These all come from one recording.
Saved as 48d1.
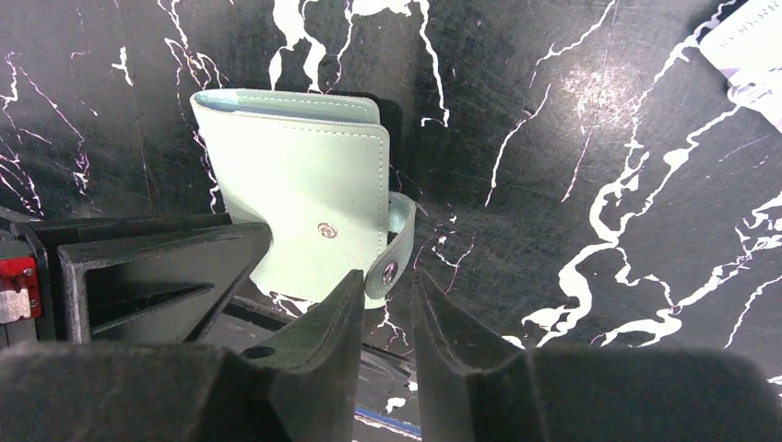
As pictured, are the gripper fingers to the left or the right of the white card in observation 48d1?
Left
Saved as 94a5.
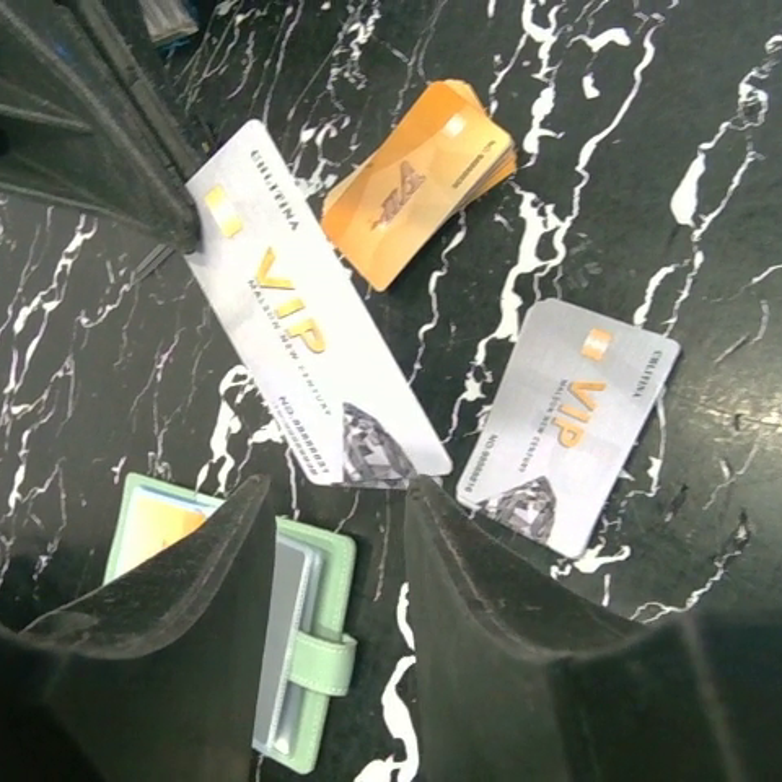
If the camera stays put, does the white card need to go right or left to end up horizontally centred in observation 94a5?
Right
